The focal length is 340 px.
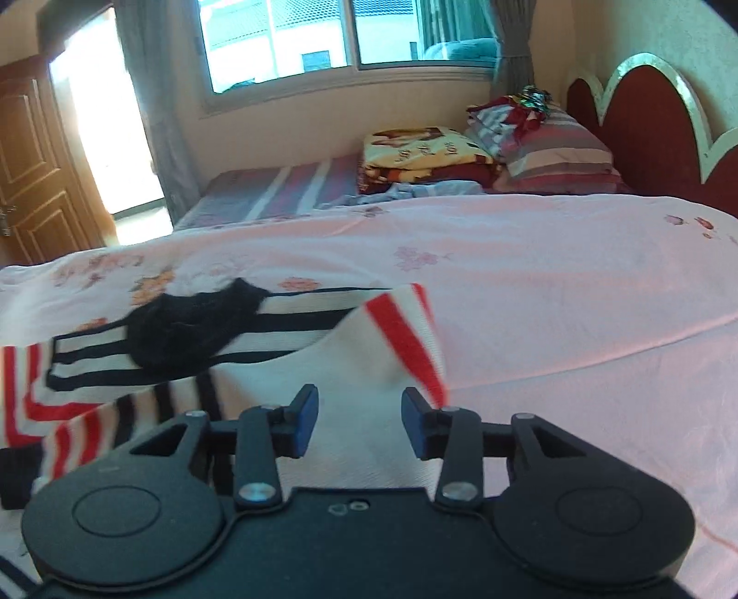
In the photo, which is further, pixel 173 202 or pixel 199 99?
pixel 173 202

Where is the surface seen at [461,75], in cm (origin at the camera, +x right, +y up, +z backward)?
(51.8, 123.6, -141.6)

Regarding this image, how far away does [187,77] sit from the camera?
1.389 metres

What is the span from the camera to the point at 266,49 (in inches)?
57.20

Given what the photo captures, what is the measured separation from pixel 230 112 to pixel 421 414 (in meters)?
1.962

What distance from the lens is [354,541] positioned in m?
0.045

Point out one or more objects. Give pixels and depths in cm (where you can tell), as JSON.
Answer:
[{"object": "window", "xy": [285, 37]}, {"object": "wooden door", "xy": [32, 165]}, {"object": "sweater", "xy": [285, 368], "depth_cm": 22.7}, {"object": "red headboard", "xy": [655, 120]}, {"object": "pink flowered bed cover", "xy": [553, 286], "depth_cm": 27.2}]

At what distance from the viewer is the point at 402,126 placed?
158.3 cm

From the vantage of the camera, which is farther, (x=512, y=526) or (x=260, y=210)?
(x=260, y=210)

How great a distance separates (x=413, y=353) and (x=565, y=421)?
0.108 meters

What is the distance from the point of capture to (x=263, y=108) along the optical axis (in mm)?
1528

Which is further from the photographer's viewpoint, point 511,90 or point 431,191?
point 511,90

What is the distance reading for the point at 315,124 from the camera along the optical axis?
158.9cm

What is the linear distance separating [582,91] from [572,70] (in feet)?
0.600

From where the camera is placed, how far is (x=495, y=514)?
0.159ft

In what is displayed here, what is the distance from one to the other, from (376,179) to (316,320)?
990mm

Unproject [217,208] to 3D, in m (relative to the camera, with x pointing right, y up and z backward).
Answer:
(-0.616, 0.454, -1.340)

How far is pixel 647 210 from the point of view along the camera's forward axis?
351mm
